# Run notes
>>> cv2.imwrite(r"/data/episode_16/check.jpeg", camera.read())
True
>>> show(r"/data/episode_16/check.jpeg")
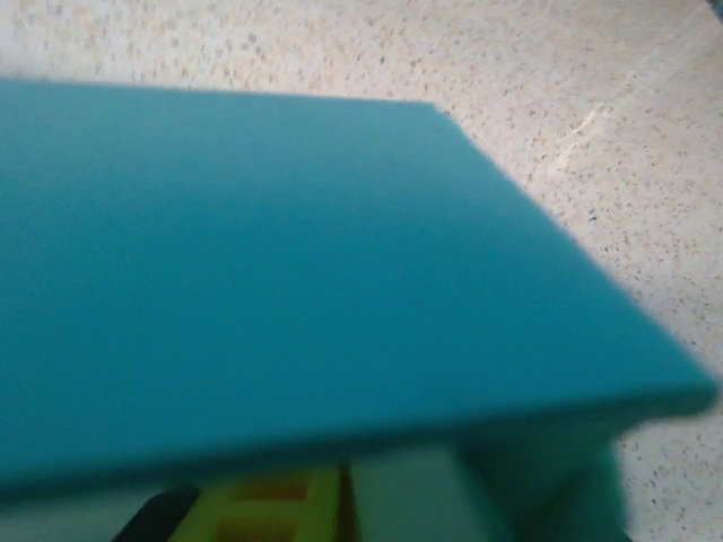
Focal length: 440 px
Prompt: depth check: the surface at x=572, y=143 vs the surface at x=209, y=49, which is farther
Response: The surface at x=572, y=143.

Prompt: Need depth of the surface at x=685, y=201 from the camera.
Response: 11.4 in.

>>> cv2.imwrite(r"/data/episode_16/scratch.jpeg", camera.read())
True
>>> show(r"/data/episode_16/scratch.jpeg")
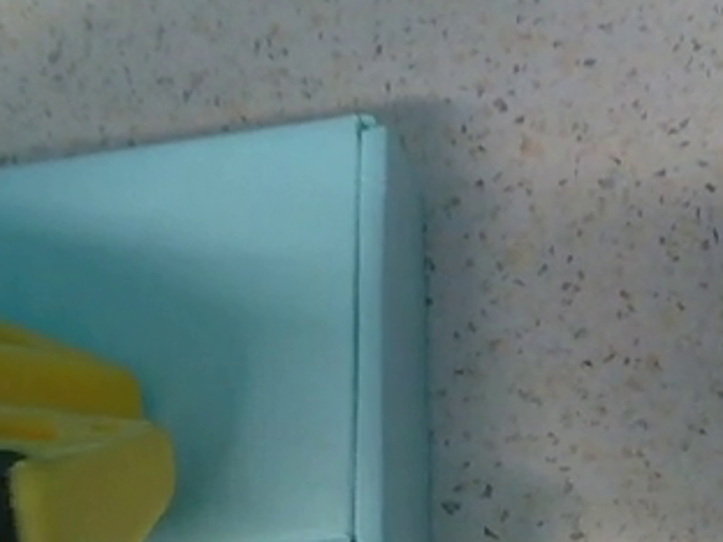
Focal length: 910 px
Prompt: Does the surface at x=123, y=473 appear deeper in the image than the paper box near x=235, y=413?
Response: No.

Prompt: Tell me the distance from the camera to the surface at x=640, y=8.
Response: 10.1 in.

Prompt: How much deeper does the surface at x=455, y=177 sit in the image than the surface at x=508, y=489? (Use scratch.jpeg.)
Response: 1.5 in.

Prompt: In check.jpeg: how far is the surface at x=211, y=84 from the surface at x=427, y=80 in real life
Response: 4.8 in.

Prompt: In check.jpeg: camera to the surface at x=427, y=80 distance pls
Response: 10.0 in.

